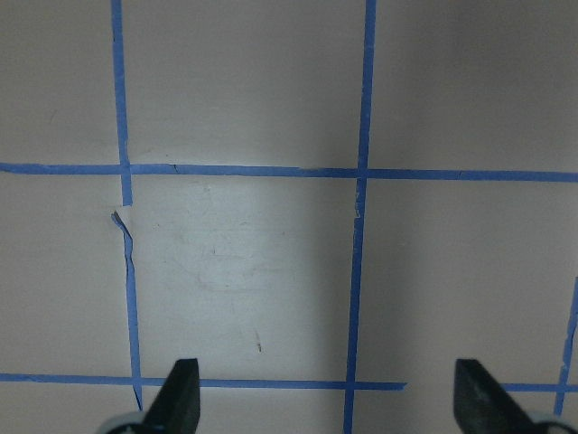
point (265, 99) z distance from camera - 414 mm
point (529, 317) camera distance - 459 mm
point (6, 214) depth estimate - 437 mm
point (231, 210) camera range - 436 mm
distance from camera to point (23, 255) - 445 mm
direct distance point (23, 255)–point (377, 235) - 377 mm
